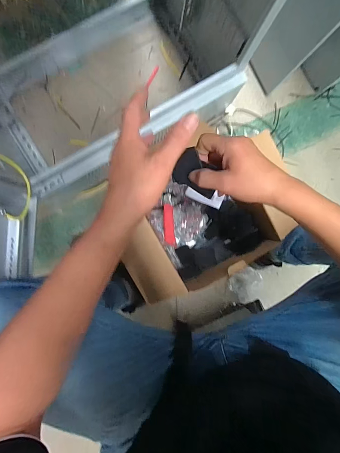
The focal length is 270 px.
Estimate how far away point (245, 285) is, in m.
0.80
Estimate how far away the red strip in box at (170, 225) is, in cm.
77.7
